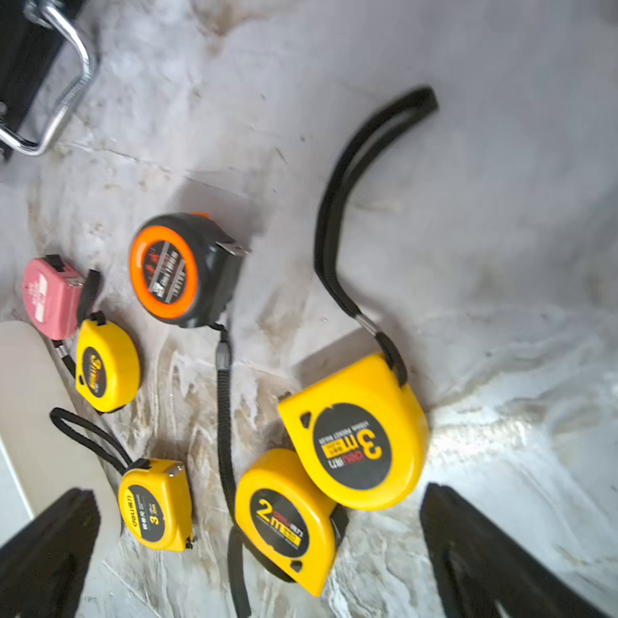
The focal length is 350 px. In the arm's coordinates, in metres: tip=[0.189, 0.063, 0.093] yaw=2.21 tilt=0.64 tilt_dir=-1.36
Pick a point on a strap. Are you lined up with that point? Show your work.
Strap: at (417, 101)
Going straight down, the gripper lands at: (348, 406)
Error right in the picture ≈ 0.013 m
Error up in the picture ≈ 0.114 m
Picture right, in the arm's axes = (cos(yaw), sin(yaw)) = (cos(2.21), sin(2.21)) = (-0.597, 0.803)
Picture up, in the arm's axes = (-sin(yaw), cos(yaw)) = (-0.803, -0.597)
Move = error right × picture right + error up × picture up = 0.013 × (-0.597, 0.803) + 0.114 × (-0.803, -0.597) = (-0.099, -0.058) m
New position = tip + move = (0.189, 0.063) + (-0.099, -0.058) = (0.090, 0.005) m
Distance to move = √((-0.099)² + (-0.058)²) = 0.115 m
Lined up (within 0.02 m)? 0.115 ≥ 0.02, so no
